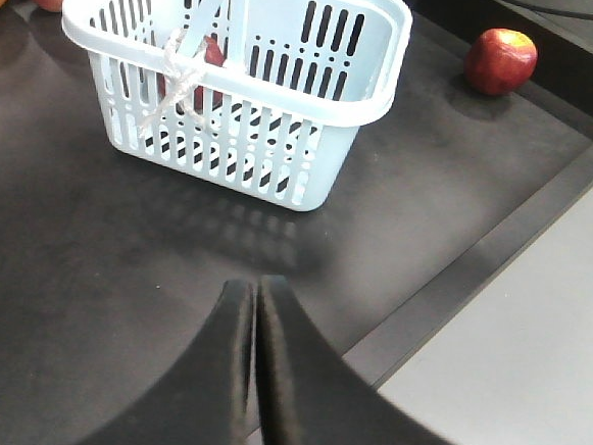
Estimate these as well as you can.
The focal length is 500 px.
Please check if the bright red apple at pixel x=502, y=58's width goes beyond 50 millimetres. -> Yep
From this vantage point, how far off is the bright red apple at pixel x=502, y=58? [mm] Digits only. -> 589
